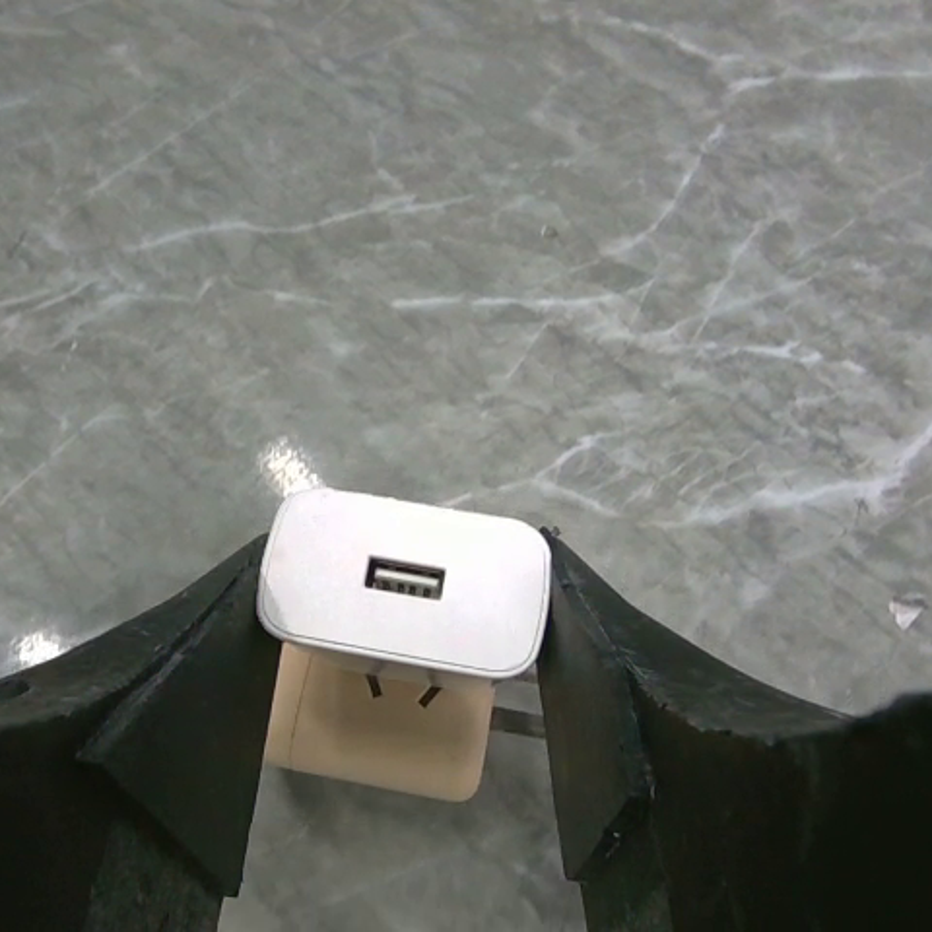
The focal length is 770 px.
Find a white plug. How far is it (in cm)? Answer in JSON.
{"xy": [404, 591], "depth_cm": 12.3}
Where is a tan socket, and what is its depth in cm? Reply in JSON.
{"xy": [387, 742], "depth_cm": 17.1}
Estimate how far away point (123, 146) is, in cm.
30.7
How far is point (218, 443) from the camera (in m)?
0.258
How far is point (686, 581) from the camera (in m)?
0.240
